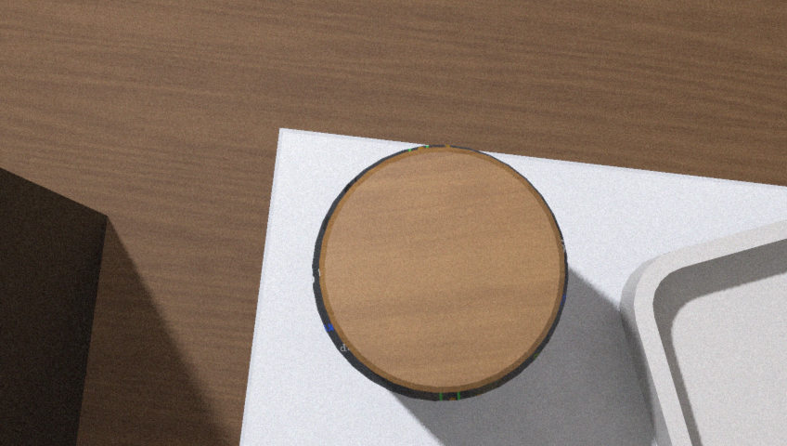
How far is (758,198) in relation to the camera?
0.56 meters

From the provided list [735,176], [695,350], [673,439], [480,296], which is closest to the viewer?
[480,296]

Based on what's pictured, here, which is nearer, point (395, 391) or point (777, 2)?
point (395, 391)

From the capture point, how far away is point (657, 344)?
0.52 m

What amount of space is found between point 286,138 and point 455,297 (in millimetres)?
165

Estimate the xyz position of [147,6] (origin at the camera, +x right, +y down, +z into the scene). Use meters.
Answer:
(-0.261, -0.229, 1.371)

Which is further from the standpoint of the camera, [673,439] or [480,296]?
[673,439]

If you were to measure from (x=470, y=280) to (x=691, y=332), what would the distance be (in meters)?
0.17

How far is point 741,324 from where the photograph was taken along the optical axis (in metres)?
0.55

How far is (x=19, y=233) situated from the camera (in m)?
1.05

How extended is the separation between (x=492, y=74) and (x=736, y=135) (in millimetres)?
264

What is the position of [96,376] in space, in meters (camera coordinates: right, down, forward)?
(-0.307, 0.159, 1.334)

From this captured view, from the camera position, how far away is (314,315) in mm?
558

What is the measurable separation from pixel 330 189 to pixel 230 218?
79.9 cm

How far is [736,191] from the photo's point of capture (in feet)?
1.85

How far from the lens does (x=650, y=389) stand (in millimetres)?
534

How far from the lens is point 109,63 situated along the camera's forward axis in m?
1.36
